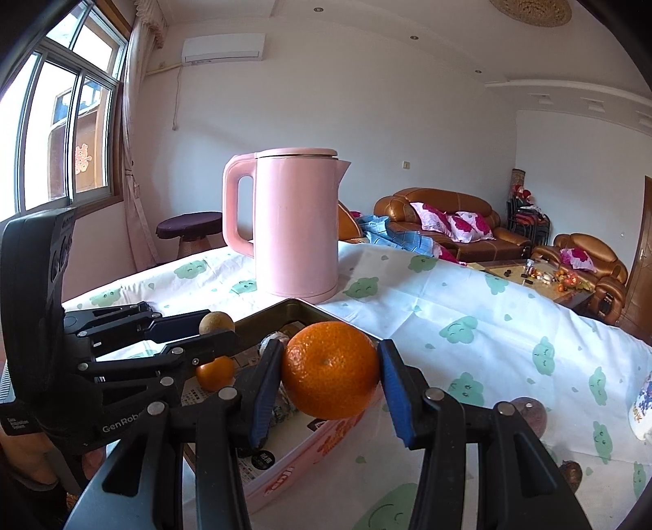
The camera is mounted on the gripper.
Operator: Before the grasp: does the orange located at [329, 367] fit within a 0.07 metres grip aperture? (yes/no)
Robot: Yes
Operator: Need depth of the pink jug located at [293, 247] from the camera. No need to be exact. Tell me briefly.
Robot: That's 0.35 metres.
